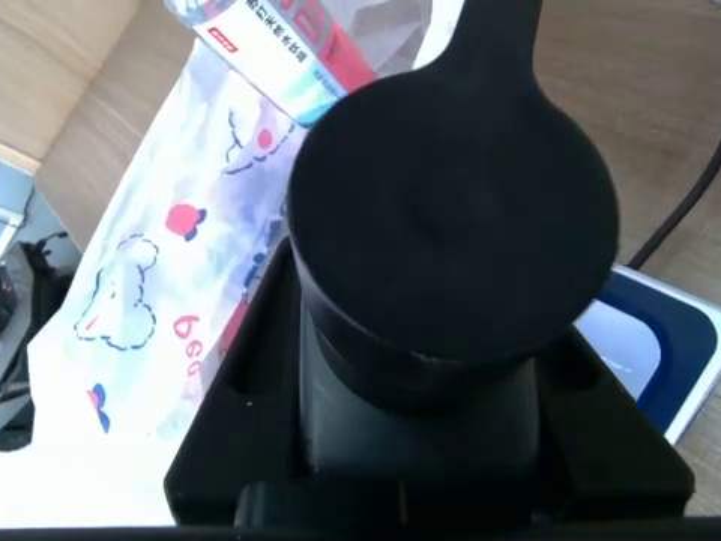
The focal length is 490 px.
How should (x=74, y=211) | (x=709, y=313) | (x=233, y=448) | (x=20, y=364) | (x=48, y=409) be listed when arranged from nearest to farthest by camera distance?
(x=233, y=448)
(x=709, y=313)
(x=48, y=409)
(x=74, y=211)
(x=20, y=364)

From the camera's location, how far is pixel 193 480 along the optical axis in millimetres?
67

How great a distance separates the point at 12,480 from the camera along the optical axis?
155.9cm

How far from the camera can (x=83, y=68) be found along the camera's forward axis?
0.579 meters

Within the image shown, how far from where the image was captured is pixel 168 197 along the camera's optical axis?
30.3 centimetres

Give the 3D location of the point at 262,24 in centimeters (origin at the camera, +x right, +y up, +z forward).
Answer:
(-4.5, 11.1, 21.9)

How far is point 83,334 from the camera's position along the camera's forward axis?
0.255 m

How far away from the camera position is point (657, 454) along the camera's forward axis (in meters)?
0.073

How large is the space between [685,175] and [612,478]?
21.8cm

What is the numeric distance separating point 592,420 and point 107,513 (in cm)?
27.6

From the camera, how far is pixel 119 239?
277mm

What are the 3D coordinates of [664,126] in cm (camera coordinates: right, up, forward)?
(15.1, 7.2, 24.7)

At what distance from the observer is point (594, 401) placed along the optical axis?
3.18 inches

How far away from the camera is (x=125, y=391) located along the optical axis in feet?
0.898

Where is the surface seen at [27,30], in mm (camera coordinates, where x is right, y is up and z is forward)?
(-369, 265, 525)

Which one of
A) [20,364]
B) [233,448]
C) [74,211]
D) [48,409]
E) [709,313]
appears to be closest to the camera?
[233,448]

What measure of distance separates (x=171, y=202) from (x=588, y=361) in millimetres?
277

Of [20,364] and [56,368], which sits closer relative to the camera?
[56,368]

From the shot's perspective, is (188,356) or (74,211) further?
(74,211)

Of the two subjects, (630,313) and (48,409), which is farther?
(48,409)

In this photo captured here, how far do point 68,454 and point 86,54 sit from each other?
1.705 ft

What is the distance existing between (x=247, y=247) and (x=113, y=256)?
9.2cm

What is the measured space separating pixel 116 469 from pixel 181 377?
0.060 metres
